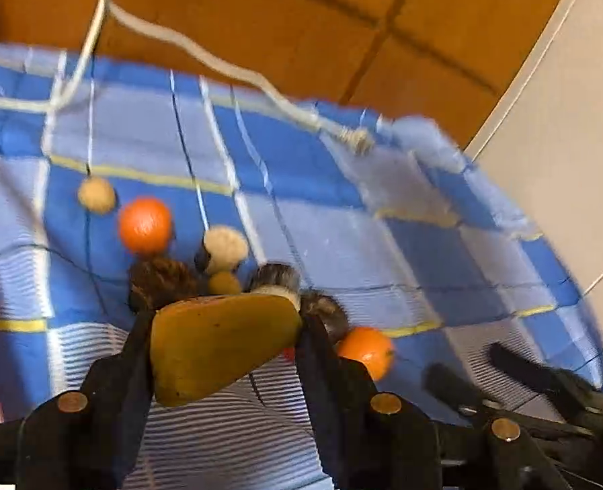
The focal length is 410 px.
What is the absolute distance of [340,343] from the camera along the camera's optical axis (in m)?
0.283

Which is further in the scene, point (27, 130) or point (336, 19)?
point (336, 19)

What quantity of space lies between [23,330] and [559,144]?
88.4 cm

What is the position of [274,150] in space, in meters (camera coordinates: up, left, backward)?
(0.104, 0.029, -0.449)

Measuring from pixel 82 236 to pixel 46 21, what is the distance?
1.045ft

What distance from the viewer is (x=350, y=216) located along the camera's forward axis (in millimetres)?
434

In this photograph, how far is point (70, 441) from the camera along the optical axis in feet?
0.200

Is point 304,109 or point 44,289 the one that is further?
point 304,109

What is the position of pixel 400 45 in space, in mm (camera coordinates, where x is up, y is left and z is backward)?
(310, -170, -593)

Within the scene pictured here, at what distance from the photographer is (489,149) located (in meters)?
0.837

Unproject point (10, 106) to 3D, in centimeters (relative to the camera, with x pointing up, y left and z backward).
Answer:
(12.0, 25.1, -28.1)

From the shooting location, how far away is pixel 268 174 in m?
0.411

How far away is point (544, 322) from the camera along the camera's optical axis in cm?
51.5

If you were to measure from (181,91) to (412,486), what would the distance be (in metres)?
0.460

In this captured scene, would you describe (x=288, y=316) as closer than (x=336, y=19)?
Yes

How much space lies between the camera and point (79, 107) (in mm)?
334

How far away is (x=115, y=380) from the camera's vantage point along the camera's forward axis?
7.8cm

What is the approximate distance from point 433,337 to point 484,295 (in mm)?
149

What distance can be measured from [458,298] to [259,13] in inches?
16.64

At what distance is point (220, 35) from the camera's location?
47.6 cm

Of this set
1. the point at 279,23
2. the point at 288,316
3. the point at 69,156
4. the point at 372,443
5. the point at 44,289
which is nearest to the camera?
the point at 372,443

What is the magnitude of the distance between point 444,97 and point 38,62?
0.678m

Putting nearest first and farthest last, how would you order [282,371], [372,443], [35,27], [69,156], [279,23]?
[372,443] → [282,371] → [69,156] → [35,27] → [279,23]
